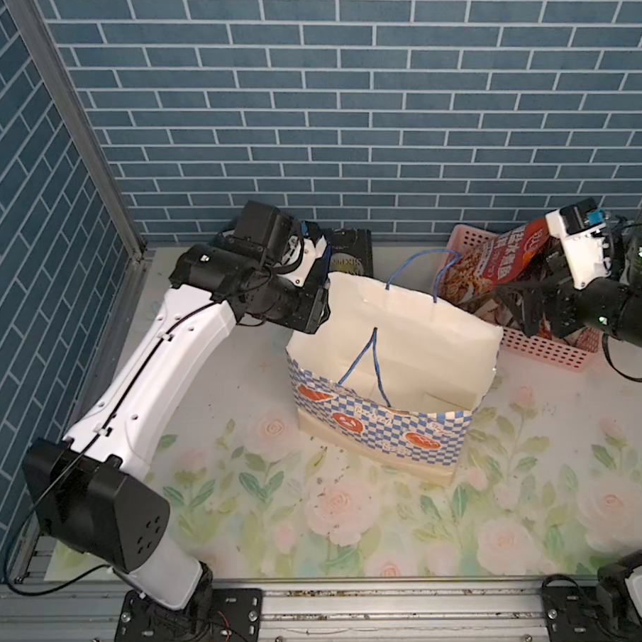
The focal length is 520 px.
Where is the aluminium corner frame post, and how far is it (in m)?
(58, 64), 0.920 m
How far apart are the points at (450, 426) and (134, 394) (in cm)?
40.1
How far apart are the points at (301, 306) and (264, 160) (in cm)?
51.8
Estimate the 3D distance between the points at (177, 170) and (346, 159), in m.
0.362
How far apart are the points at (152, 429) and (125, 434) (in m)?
0.028
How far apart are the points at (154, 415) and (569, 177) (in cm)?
99.0
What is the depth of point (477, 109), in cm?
100.7
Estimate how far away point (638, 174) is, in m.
1.129
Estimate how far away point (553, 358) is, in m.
1.012
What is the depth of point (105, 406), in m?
0.451
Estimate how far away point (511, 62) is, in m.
0.938
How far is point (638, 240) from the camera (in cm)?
48.6
